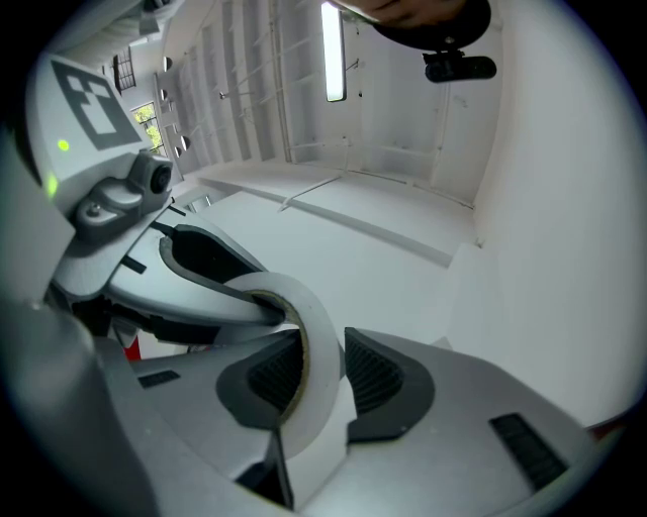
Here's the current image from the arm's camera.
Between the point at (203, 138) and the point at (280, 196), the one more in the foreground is the point at (280, 196).
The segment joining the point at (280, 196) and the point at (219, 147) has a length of 4.93 m.
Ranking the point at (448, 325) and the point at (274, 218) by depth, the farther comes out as the point at (274, 218).
